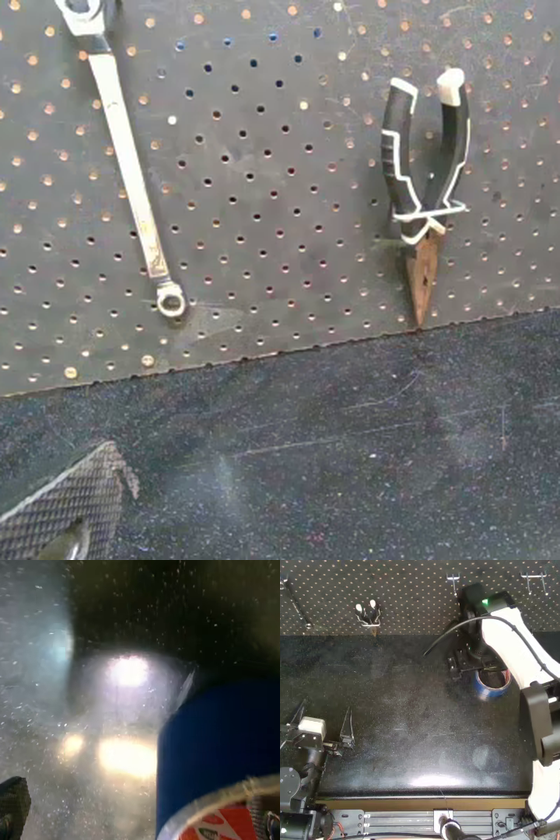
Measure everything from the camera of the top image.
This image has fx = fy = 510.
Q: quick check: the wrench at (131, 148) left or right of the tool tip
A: Left
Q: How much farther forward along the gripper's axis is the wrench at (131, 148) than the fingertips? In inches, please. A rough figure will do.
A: 8 in
